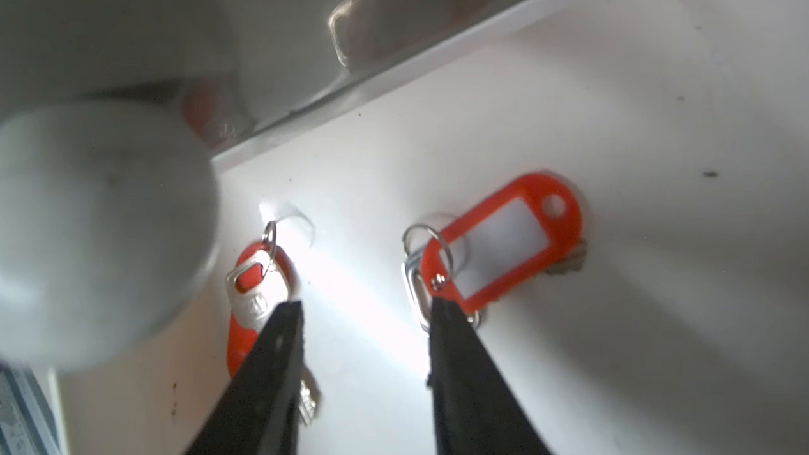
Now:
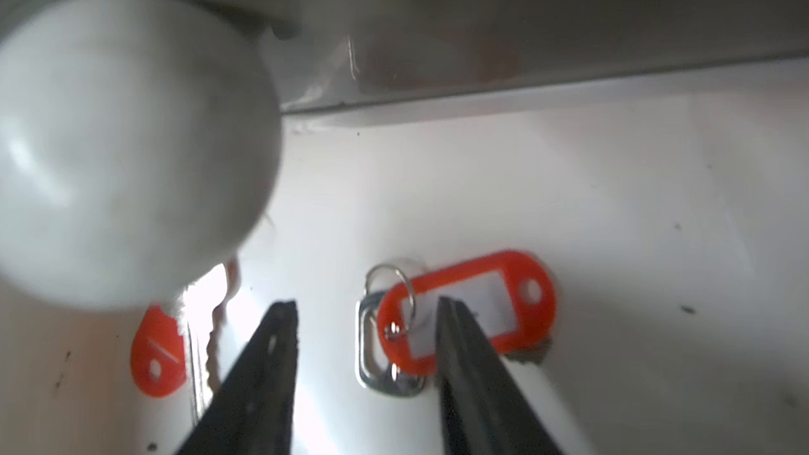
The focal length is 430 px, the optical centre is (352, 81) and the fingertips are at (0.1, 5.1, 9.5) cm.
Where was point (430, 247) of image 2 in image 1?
[456, 193]
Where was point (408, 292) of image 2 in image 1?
[441, 244]
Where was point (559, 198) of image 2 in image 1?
[558, 102]
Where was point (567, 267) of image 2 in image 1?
[584, 172]
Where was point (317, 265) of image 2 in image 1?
[359, 244]
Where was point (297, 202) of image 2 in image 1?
[324, 195]
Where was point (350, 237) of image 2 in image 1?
[380, 209]
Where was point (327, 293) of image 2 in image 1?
[374, 266]
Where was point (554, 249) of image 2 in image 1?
[568, 158]
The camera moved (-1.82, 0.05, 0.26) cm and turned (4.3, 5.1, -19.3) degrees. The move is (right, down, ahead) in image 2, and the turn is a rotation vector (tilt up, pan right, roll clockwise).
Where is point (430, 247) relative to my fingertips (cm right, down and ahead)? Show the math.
Same point in image 1: (456, 193)
Lens distortion: small
Corrected for the turn = (456, 193) rotated by (-4.3, -5.1, 19.3) degrees = (371, 248)
Shift in x = 371 - 430 = -59 px
Pixels from centre = 371 - 352 = 19 px
Depth = (focal length * move right - pixels from centre * move ahead) / shift = (430 * (-1.82) - 19 * 0.26) / (-59) = (-782.6 - 4.94) / (-59) = -787.54 / (-59) = 13.3 cm
Right of the camera ≈ 2.4 cm
Down from the camera ≈ 4.9 cm
Offset = (right, down, depth) - fingertips = (2.4, 4.9, 13.3) - (0.1, 5.1, 9.5) = (2.3, -0.2, 3.8) cm
Is that point where the fingertips would close? no
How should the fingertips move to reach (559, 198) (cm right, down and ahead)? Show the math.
Same point in image 1: (558, 102)
Lens distortion: small
Corrected for the turn = (558, 102) rotated by (-4.3, -5.1, 19.3) degrees = (492, 192)
Shift in x = 492 - 559 = -67 px
Pixels from centre = 492 - 352 = 140 px
Depth = (focal length * move right - pixels from centre * move ahead) / shift = (430 * (-1.82) - 140 * 0.26) / (-67) = (-782.6 - 36.4) / (-67) = -819 / (-67) = 12.2 cm
Right of the camera ≈ 5.8 cm
Down from the camera ≈ 3.1 cm
Offset = (right, down, depth) - fingertips = (5.8, 3.1, 12.2) - (0.1, 5.1, 9.5) = (5.7, -2.0, 2.7) cm
Is that point where the fingertips would close? no
